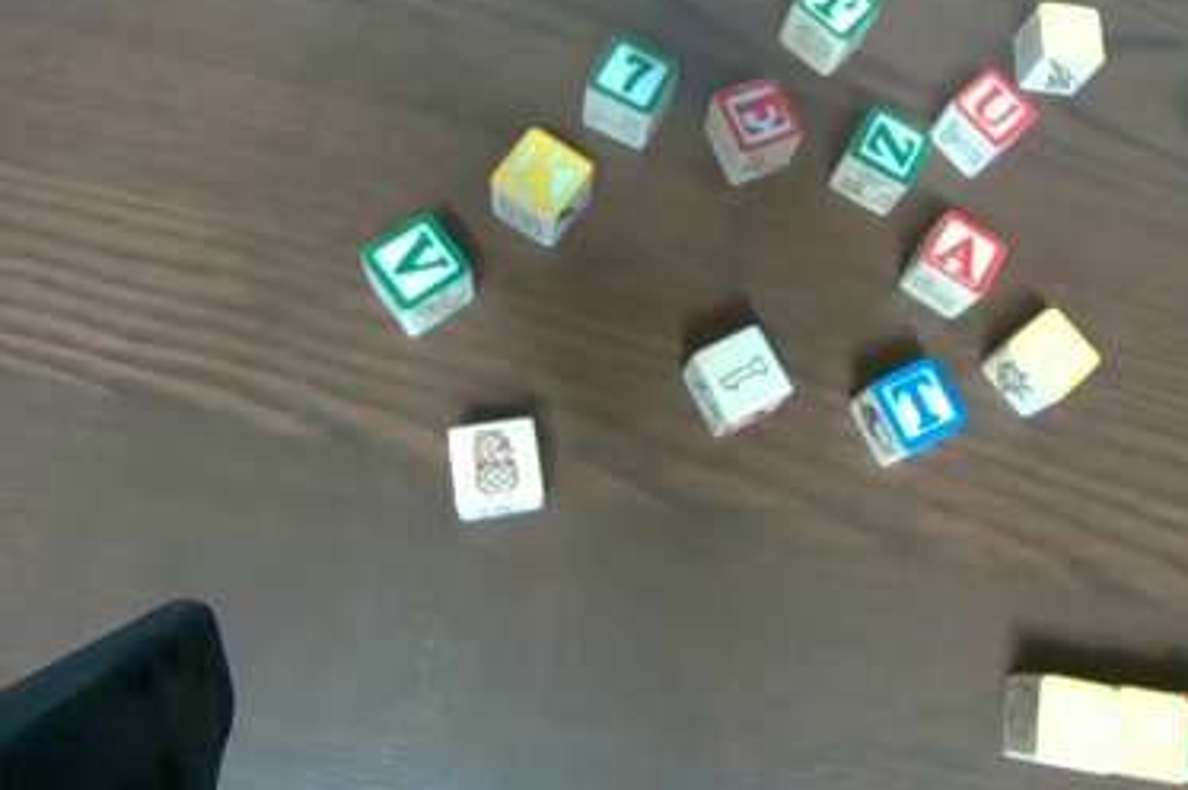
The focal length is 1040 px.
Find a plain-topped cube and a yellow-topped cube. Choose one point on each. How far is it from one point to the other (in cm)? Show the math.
Plain-topped cube: at (737, 380), depth ≈ 39.5 cm
Yellow-topped cube: at (1043, 361), depth ≈ 42.1 cm
Gap across the image ≈ 12.5 cm
Depth gap = 42.1 - 39.5 = 2.6 cm
Straight-line distance = √(gap across the image² + depth gap²) = √(12.5² + 2.6²) = 12.8 cm
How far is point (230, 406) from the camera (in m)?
0.388
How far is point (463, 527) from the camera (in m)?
0.388
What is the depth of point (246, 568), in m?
0.370
